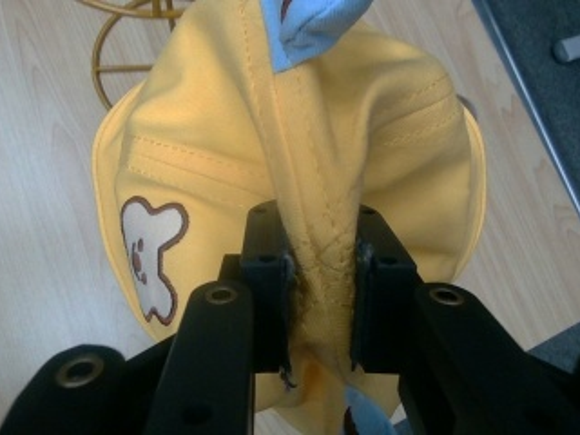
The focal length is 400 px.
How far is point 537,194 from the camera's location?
445mm

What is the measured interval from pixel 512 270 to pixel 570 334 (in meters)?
0.936

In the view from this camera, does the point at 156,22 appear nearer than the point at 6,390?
No

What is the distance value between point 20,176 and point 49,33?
0.142 m

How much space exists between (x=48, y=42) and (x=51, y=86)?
44 mm

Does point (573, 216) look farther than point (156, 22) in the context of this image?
Yes

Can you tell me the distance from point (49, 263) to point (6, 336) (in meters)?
0.067

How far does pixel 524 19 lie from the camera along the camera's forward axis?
1283 mm

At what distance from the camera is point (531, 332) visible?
0.416m

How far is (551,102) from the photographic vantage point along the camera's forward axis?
1250 mm

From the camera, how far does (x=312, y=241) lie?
8.9 cm

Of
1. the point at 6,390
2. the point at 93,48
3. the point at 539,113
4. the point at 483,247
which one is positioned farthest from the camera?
the point at 539,113

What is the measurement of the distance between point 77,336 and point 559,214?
504 mm

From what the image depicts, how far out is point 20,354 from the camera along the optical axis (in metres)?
0.315

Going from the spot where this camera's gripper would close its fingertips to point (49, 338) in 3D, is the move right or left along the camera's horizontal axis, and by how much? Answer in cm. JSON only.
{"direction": "left", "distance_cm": 20.6}

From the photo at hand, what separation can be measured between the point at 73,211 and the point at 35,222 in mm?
33

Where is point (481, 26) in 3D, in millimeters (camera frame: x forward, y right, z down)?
(467, 222, -223)

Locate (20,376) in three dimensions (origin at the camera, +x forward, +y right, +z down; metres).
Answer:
(0.313, -0.222, 0.131)

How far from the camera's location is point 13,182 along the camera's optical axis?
33.5 cm

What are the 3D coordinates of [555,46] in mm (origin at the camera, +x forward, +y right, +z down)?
(1279, 839, -543)

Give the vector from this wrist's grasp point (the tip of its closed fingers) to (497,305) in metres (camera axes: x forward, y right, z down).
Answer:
(0.300, 0.209, 0.084)

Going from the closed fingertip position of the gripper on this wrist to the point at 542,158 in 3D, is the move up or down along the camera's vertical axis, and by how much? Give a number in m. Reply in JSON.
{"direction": "up", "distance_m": 0.073}

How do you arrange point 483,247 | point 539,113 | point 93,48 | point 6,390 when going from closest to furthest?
point 6,390 → point 93,48 → point 483,247 → point 539,113

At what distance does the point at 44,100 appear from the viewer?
0.351 metres

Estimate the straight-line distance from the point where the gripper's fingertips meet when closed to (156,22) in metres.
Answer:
0.365

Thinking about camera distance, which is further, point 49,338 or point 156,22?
point 156,22

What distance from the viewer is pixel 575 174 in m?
1.223
